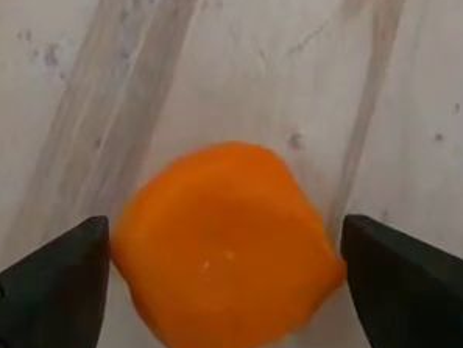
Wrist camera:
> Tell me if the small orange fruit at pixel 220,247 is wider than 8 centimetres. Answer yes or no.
no
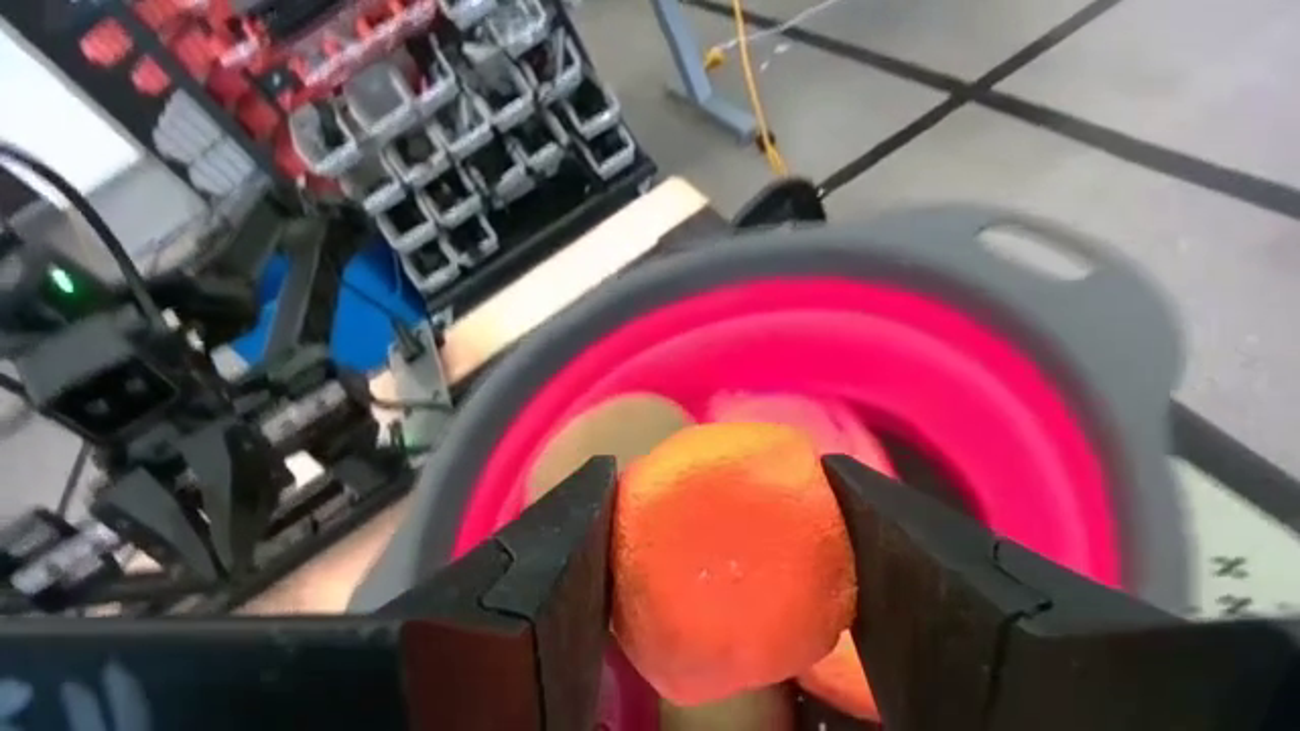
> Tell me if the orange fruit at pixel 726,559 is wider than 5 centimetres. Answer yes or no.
no
